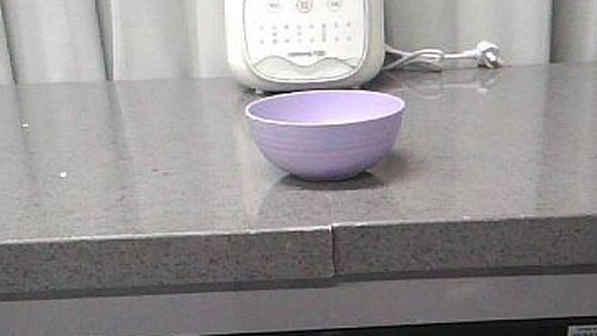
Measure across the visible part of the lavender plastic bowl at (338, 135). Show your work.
Actual span ≈ 11.4 cm
Endpoints: (253, 135), (396, 135)
Span in pixels = 396 - 253 = 143 px
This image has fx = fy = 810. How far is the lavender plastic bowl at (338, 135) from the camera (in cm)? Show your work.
Distance = focal length · actual span / span in pixels = 810 · 11.4 / 143 = 64.6 cm
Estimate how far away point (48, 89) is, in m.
1.130
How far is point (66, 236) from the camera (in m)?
0.575
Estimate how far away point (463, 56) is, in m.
1.154
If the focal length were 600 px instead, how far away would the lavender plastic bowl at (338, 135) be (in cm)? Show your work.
Distance = focal length · actual span / span in pixels = 600 · 11.4 / 143 = 47.8 cm
